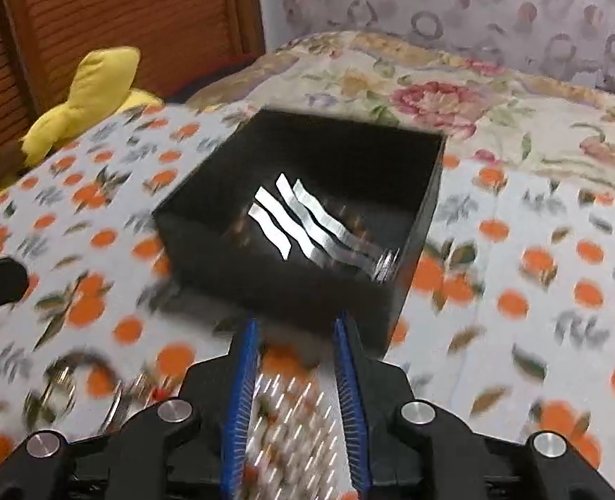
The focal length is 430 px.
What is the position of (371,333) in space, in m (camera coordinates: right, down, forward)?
(0.030, 0.039, 0.199)

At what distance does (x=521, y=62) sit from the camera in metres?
1.736

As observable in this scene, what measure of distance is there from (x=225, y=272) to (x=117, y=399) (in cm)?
8.9

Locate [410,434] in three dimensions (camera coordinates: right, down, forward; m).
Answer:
(0.020, 0.035, 0.076)

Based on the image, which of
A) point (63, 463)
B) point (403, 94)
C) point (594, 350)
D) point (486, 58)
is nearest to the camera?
point (63, 463)

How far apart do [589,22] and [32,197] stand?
2102mm

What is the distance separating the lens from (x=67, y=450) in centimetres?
6.6

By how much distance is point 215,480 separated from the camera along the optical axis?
0.066 metres

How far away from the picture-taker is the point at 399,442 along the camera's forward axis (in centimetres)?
7.6

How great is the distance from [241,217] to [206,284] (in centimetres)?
6.5

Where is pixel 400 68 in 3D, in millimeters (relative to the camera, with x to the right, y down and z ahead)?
(286, -547, 1215)

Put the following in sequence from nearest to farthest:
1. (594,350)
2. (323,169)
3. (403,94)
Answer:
1. (594,350)
2. (323,169)
3. (403,94)

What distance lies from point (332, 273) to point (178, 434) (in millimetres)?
115

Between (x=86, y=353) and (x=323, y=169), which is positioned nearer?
(x=86, y=353)

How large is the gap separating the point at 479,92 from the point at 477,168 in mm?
910

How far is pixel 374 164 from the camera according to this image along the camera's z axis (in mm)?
278

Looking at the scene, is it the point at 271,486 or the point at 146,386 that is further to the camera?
the point at 146,386

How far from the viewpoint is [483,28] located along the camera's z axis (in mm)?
1717

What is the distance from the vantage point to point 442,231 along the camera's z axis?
0.891ft

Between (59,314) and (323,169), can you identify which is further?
(323,169)

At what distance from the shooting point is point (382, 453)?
7.4cm

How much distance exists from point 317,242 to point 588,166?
0.843 meters

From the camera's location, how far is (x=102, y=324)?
0.236 metres
